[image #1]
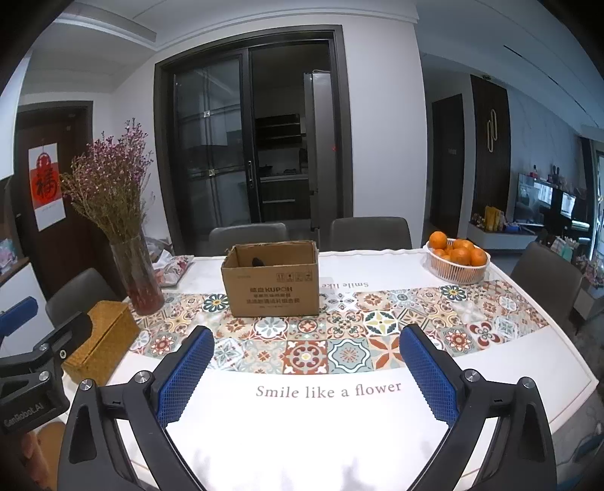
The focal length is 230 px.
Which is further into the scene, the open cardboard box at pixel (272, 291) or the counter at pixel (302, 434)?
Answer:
open cardboard box
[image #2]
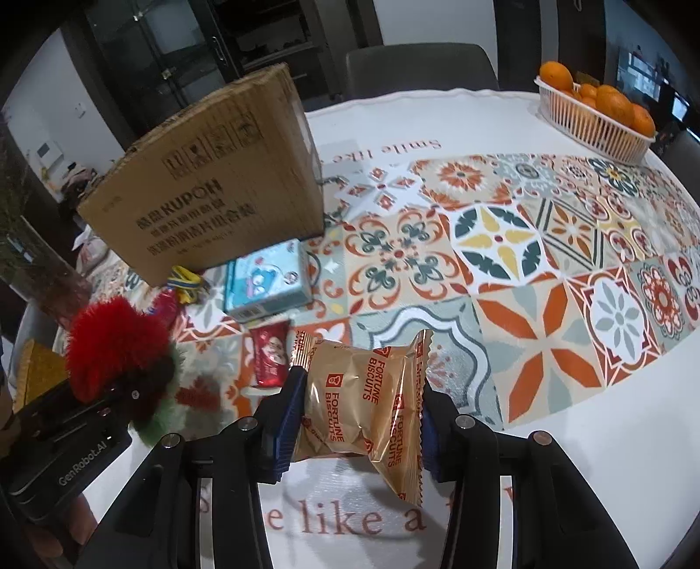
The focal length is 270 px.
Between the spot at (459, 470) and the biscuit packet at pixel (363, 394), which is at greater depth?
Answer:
biscuit packet at pixel (363, 394)
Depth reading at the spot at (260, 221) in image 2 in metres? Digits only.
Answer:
0.217
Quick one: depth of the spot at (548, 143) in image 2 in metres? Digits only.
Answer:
0.271
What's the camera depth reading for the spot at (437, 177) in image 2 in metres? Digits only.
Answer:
0.260
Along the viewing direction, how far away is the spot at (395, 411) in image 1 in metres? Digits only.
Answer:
0.321
